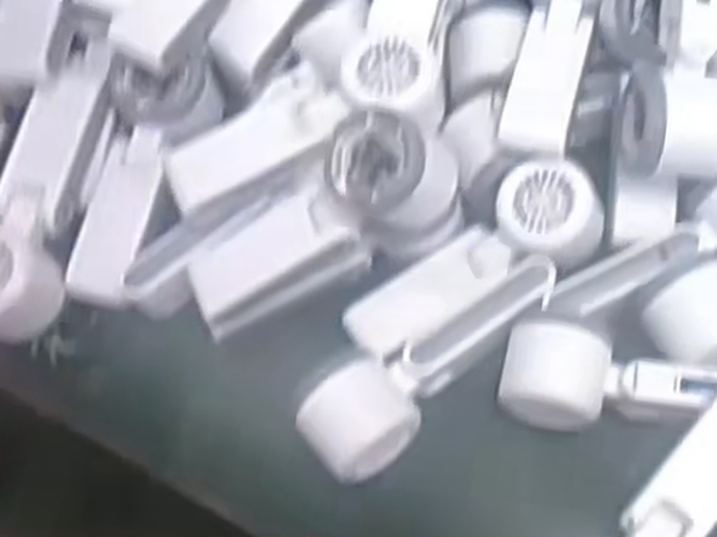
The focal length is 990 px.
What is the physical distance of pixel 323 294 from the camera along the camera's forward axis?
1.991 feet

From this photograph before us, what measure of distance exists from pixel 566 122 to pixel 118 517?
2.973ft

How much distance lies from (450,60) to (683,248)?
0.192m

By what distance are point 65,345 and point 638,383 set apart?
33.9 centimetres

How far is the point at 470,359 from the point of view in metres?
0.556

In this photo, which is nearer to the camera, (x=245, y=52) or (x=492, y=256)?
(x=492, y=256)

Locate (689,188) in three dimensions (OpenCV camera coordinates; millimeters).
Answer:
(196, -48, 567)

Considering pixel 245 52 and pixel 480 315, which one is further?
pixel 245 52

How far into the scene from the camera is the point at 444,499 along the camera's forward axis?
635 mm

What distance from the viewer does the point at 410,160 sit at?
52.2 centimetres

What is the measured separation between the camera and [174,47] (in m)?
0.627

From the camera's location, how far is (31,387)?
2.027 ft

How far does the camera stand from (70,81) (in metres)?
0.641

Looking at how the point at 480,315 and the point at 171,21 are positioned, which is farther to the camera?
the point at 171,21

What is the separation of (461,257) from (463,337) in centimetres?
6.3

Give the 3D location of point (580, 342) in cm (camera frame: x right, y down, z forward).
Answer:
(12.3, 4.1, 53.3)

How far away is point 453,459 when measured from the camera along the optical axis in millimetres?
639

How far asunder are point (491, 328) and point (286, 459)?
156mm

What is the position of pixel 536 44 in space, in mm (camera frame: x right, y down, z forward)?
(107, -133, 587)

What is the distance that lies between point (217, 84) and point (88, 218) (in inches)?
4.63

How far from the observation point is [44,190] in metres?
0.624
